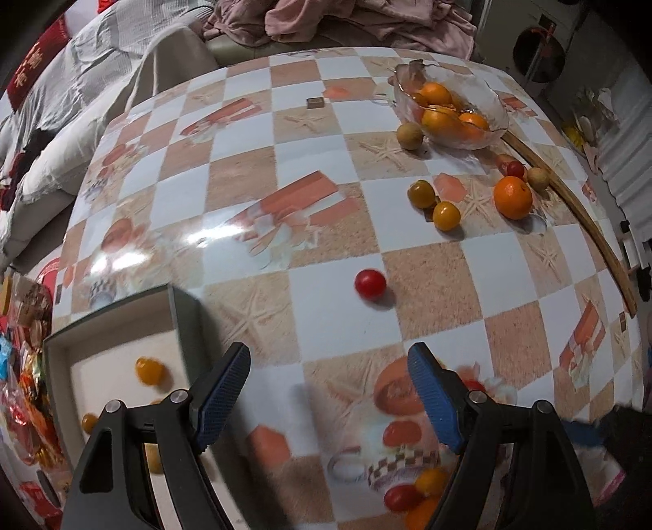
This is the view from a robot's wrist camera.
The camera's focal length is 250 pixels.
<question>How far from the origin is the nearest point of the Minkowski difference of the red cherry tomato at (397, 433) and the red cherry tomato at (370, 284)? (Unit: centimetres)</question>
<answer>8.1 cm</answer>
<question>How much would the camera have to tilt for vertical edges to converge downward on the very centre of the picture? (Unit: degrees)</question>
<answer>21 deg</answer>
